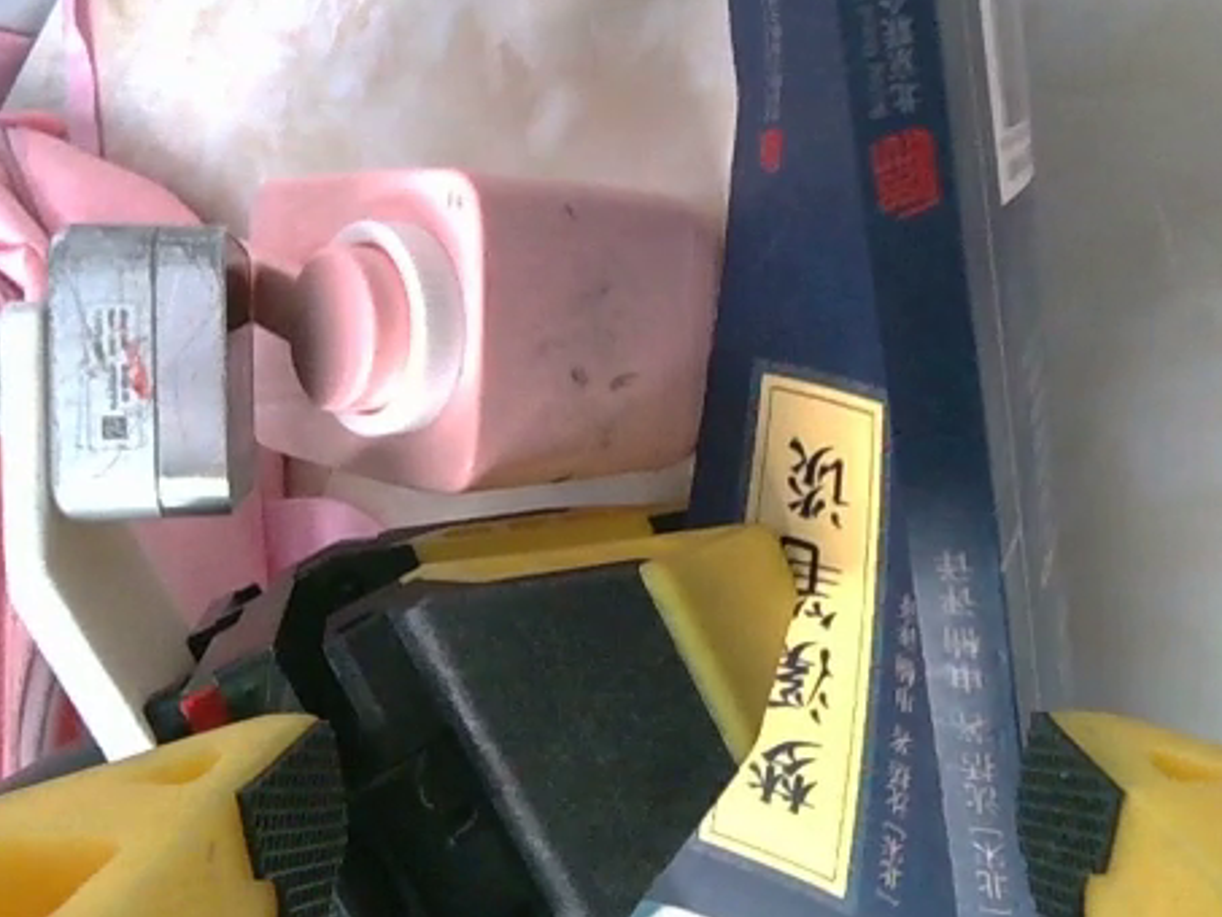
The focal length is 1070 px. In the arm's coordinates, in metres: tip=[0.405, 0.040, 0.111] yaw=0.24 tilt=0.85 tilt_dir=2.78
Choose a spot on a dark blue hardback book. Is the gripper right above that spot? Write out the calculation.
Dark blue hardback book: pixel (894, 31)
Where the gripper would land: (942, 656)
Gap right in the image ≈ 0.001 m
Gap up in the image ≈ 0.072 m
Image right, in the arm's axes = (cos(yaw), sin(yaw)) = (cos(0.24), sin(0.24)) = (0.971, 0.238)
Image up, in the arm's axes = (-sin(yaw), cos(yaw)) = (-0.238, 0.971)
Move = gap right × image right + gap up × image up = 0.001 × (0.971, 0.238) + 0.072 × (-0.238, 0.971) = (-0.016, 0.070) m
Goal = tip + move = (0.405, 0.040) + (-0.016, 0.070) = (0.389, 0.110) m
Distance to move = √((-0.016)² + 0.070²) = 0.072 m
Lined up (within 0.02 m)? 0.072 ≥ 0.02, so no
